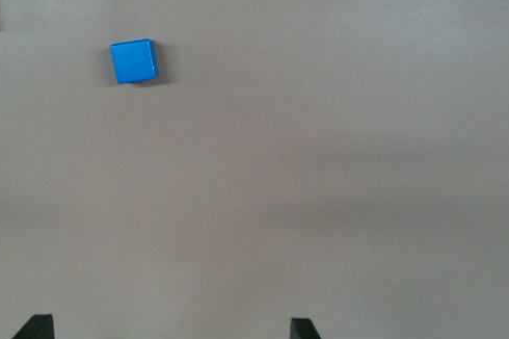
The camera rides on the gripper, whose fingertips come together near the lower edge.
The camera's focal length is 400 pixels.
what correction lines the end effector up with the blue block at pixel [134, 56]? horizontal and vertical Move 7.2 centimeters to the left and 17.5 centimeters up.
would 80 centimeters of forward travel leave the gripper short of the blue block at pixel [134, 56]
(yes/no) no
